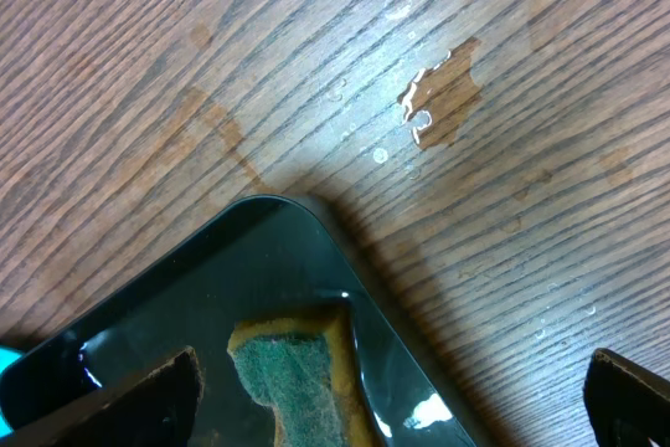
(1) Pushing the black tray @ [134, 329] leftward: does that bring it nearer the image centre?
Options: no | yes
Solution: no
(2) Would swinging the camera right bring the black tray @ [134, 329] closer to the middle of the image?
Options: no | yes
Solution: no
